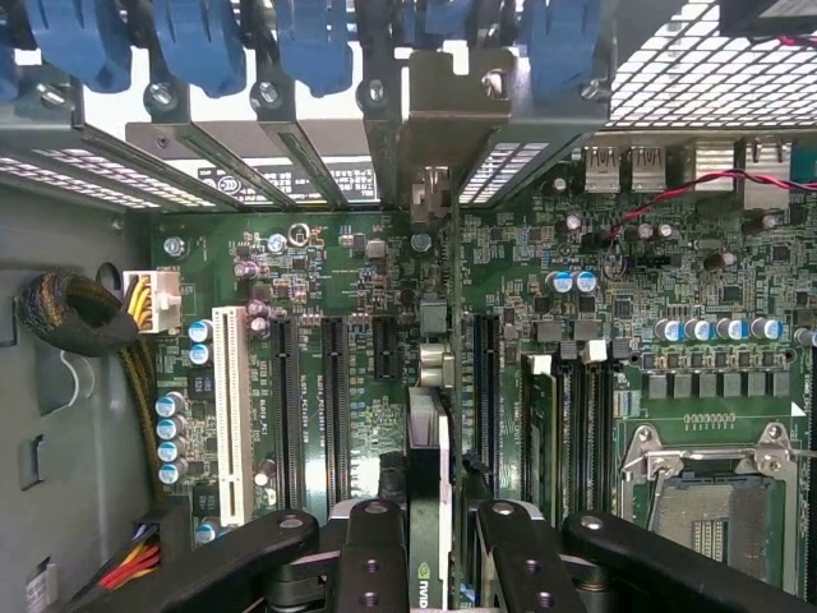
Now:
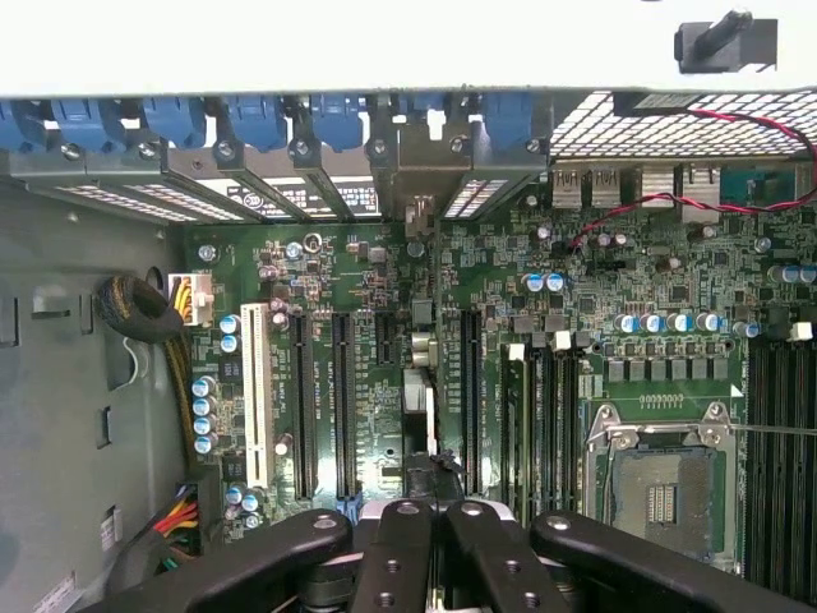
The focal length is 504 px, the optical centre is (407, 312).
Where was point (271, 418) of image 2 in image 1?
[250, 441]
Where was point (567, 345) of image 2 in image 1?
[602, 356]
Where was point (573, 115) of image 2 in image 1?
[633, 60]
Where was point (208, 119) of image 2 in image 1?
[136, 51]
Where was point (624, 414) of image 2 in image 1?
[666, 436]
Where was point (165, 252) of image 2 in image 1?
[123, 245]
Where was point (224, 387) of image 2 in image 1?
[194, 405]
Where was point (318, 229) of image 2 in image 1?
[305, 218]
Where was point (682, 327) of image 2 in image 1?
[736, 335]
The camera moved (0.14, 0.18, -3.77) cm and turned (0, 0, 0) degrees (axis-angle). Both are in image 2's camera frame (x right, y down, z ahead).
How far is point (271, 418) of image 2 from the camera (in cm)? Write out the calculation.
In image 1: (250, 441)
Lens distortion: small
Without the rotation = (250, 441) rotated by (0, 0, 0) degrees = (250, 441)
Shift in y = 441 - 418 = 23 px
Pixels from centre = 441 - 312 = 129 px
Depth = (focal length * move down - pixels from centre * move ahead) / shift = (504 * 0.18 - 129 * (-3.77)) / 23 = (90.72 - (-486.33)) / 23 = 577.05 / 23 = 25.1 cm
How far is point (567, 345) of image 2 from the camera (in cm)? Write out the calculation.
In image 1: (602, 356)
Lens distortion: small
Without the rotation = (602, 356) rotated by (0, 0, 0) degrees = (602, 356)
Shift in x = 602 - 567 = 35 px
Pixels from centre = 602 - 407 = 195 px
Depth = (focal length * move right - pixels from centre * move ahead) / shift = (504 * 0.14 - 195 * (-3.77)) / 35 = (70.56 - (-735.15)) / 35 = 805.71 / 35 = 23.0 cm
